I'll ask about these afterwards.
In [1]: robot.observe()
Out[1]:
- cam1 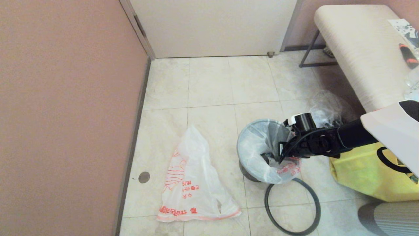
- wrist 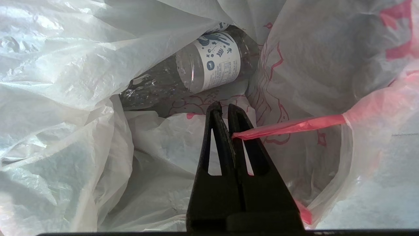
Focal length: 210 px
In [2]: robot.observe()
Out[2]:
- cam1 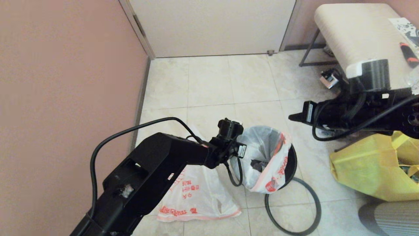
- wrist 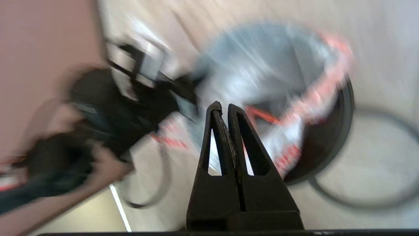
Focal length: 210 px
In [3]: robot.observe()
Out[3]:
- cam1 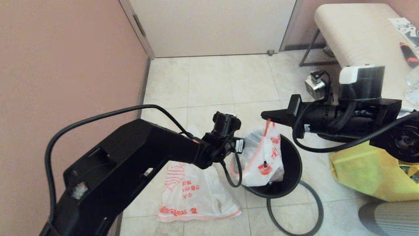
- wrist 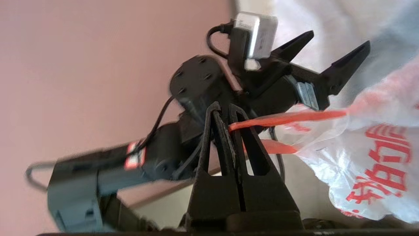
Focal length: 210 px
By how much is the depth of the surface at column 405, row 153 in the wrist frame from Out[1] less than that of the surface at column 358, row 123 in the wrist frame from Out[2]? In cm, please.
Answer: 8.7 cm
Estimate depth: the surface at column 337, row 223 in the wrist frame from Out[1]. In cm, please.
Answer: approx. 51.1 cm
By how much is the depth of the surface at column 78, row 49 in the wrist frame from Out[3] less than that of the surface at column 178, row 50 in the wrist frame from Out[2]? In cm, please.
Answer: 9.5 cm
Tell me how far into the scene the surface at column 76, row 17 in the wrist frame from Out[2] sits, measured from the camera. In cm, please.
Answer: approx. 71.6 cm
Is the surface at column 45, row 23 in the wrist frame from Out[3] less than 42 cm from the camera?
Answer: no
